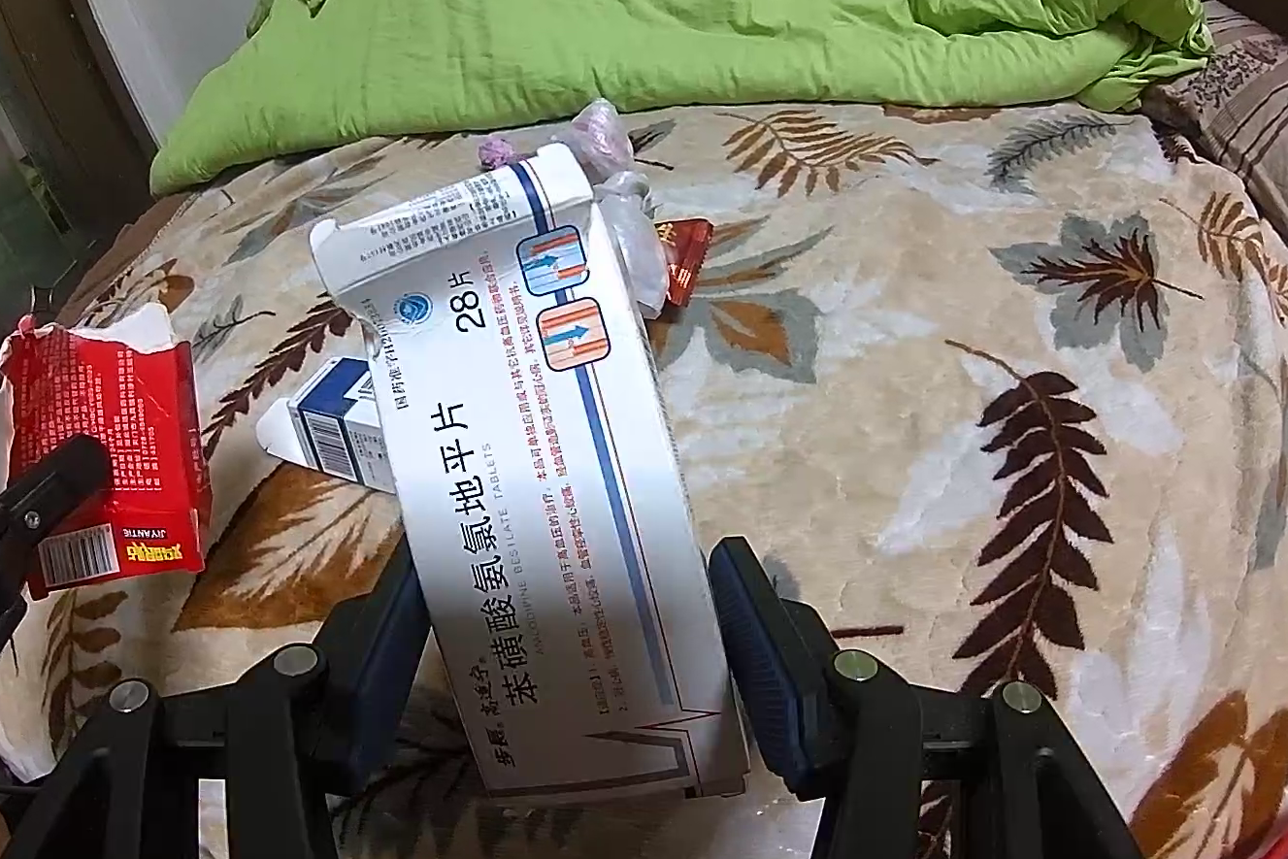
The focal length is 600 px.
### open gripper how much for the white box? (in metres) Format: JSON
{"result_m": 0.050}

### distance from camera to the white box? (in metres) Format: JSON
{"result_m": 0.102}

